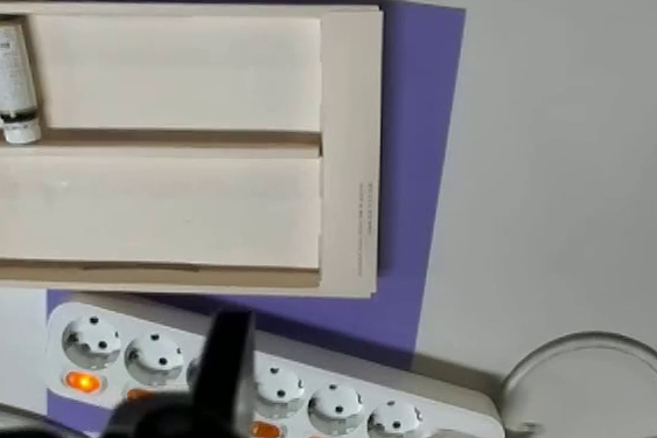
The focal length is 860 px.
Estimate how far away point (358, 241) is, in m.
0.56
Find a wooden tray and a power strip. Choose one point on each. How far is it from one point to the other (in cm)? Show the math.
Wooden tray: pixel (190, 188), depth ≈ 55.8 cm
Power strip: pixel (403, 430), depth ≈ 59.2 cm
Gap across the image ≈ 21.7 cm
Depth gap = 59.2 − 55.8 = 3.4 cm
Straight-line distance = √(gap across the image² + depth gap²) = √(21.7² + 3.4²) = 22.0 cm
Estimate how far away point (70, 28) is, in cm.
51.7
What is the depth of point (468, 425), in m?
0.58
